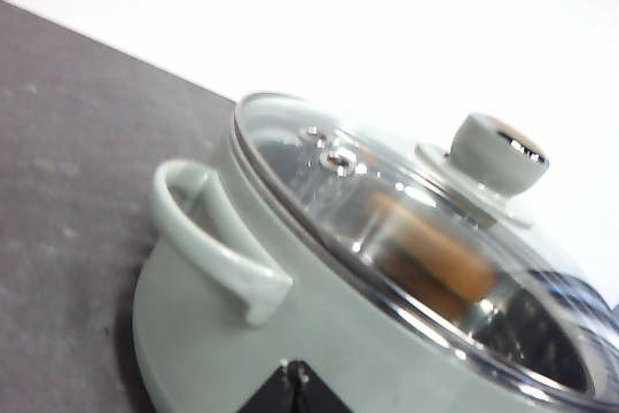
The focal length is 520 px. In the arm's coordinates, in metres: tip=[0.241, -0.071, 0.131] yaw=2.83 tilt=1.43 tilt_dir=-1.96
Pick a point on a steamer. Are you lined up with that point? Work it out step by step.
Steamer: pixel (320, 342)
Where the gripper would land if lowered straight down: below the image
Error right in the image: about 0.019 m
Error up in the image: about 0.045 m
Image right, in the arm's axes = (cos(yaw), sin(yaw)) = (cos(2.83), sin(2.83)) = (-0.952, 0.307)
Image up, in the arm's axes = (-sin(yaw), cos(yaw)) = (-0.307, -0.952)
Move = error right * image right + error up * image up = 0.019 * (-0.952, 0.307) + 0.045 * (-0.307, -0.952) = (-0.032, -0.037) m
Target = tip + move = (0.241, -0.071) + (-0.032, -0.037) = (0.209, -0.108) m
Distance to move = sqrt((-0.032)^2 + (-0.037)^2) = 0.049 m
Lined up (within 0.02 m)? 0.049 >= 0.02, so no
